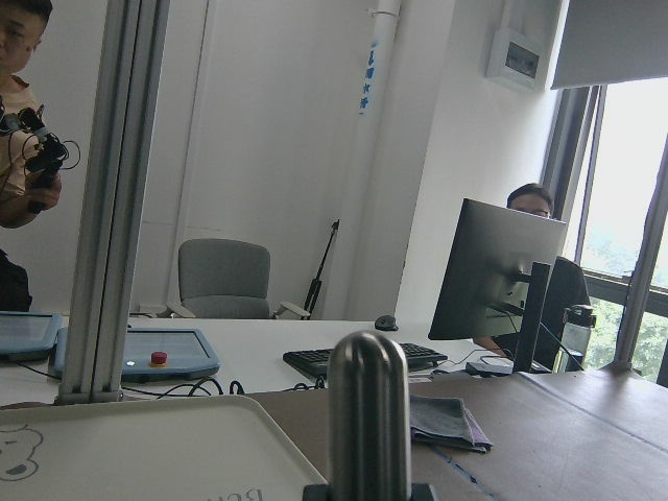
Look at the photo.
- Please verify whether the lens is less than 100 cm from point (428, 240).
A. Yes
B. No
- B. No
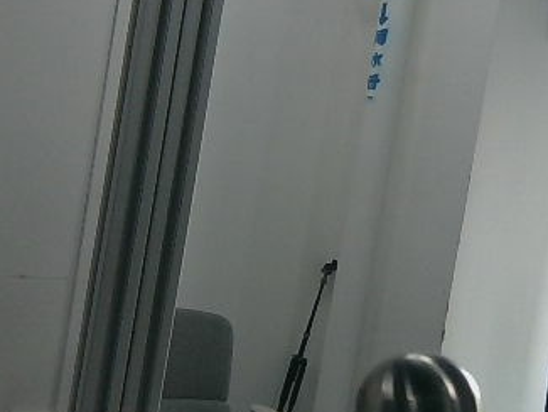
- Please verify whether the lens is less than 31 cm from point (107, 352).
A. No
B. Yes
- A. No
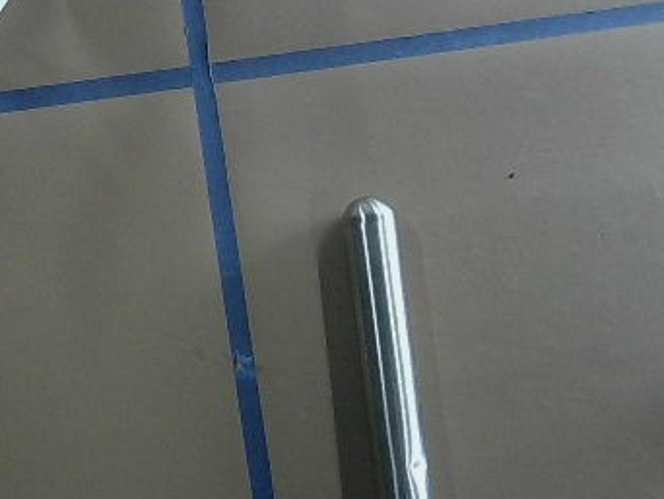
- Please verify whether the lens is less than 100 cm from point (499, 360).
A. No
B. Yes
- B. Yes
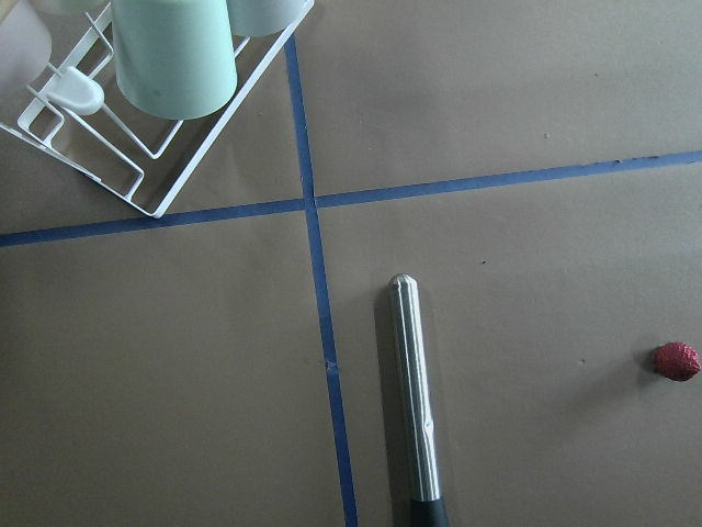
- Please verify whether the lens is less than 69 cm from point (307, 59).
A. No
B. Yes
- B. Yes
